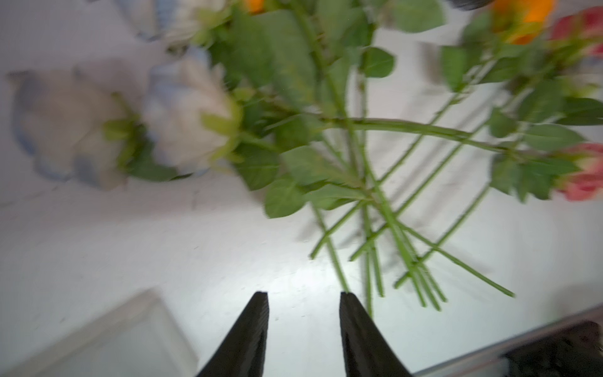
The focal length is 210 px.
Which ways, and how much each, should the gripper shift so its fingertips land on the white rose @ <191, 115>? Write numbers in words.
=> left by sixty-nine millimetres / up by sixty-five millimetres / forward by seventy-three millimetres
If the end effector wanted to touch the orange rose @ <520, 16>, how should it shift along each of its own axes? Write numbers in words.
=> right by two hundred sixty millimetres / up by one hundred forty-four millimetres / forward by two hundred forty-six millimetres
